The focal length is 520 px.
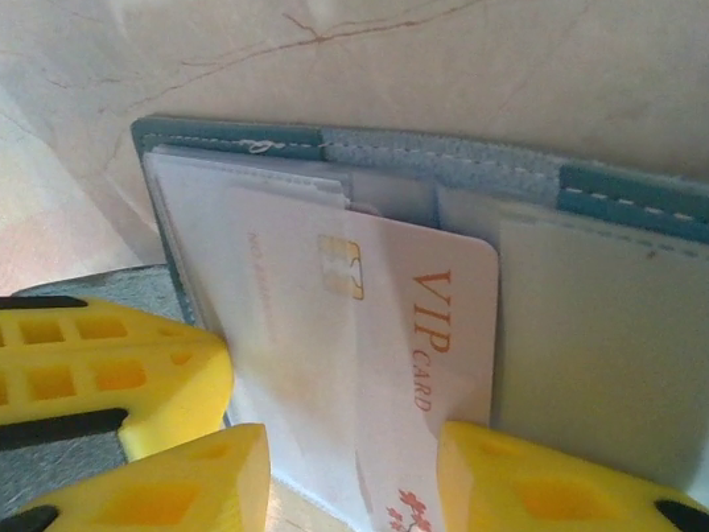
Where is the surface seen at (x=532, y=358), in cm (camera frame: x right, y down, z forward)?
(2.7, 1.4, 7.8)

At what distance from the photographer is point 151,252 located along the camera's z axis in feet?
0.495

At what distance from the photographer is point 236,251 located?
0.110m

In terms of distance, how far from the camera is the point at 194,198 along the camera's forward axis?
0.111 m

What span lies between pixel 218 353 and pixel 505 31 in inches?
3.60

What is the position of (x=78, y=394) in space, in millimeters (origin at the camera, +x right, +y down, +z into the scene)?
(-52, 24, 96)

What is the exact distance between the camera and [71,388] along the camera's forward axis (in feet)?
0.329

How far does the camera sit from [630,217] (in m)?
0.064

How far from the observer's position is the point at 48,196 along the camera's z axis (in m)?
0.176

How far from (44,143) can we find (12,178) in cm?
4.2

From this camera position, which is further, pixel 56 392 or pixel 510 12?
pixel 56 392

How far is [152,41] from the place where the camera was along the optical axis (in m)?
0.106

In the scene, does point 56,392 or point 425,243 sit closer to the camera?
point 425,243

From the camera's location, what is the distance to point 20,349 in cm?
10.2

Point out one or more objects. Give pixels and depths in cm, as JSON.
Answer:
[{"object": "white credit card", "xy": [429, 318], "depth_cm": 8.5}, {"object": "teal card holder", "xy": [641, 199], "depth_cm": 6.3}]

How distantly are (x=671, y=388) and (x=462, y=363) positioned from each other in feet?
0.096

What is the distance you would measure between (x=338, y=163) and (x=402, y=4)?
27 millimetres

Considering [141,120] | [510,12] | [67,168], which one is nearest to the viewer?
[510,12]
